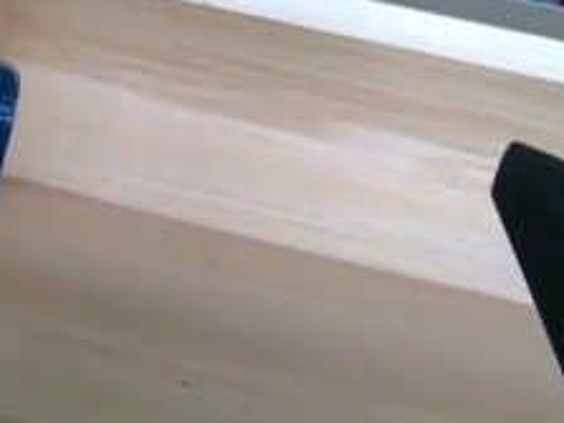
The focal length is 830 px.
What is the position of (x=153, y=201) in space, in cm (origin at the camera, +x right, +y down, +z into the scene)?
(-7.9, -0.6, 49.7)

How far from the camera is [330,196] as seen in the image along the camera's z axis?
19.35 inches

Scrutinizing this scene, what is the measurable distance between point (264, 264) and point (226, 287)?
3.9cm

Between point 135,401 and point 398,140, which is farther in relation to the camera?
point 398,140

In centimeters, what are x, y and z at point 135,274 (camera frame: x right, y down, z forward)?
(-7.7, 3.3, 42.9)

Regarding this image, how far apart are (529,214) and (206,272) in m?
0.342

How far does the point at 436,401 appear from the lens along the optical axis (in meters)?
0.410

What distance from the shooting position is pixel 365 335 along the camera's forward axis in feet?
1.451

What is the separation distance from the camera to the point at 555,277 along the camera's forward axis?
0.377 ft

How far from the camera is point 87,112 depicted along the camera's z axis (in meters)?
0.480

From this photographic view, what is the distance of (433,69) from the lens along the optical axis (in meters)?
0.463

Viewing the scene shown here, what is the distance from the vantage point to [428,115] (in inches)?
18.51

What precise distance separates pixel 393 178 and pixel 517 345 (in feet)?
0.360

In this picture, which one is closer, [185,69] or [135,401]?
[135,401]

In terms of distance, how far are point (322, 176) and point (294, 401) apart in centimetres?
15.2

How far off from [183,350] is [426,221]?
178 mm

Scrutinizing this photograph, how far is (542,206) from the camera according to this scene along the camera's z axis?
0.388 feet

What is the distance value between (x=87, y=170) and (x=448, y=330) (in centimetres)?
22.5

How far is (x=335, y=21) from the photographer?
0.377 m

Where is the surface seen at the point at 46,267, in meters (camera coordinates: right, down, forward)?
(-0.121, 0.029, 0.412)
